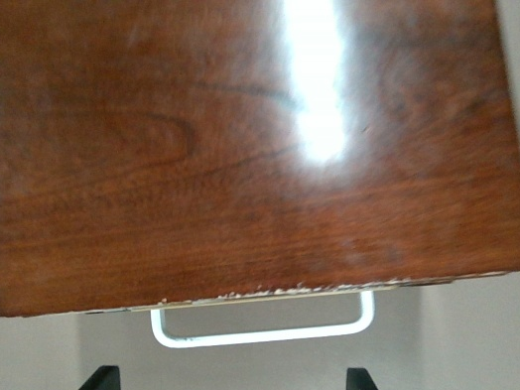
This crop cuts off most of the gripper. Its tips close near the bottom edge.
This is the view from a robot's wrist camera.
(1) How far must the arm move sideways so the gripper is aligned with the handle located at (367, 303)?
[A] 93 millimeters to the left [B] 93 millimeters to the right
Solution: [B]
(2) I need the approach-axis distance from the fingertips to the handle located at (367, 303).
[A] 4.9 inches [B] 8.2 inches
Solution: [A]
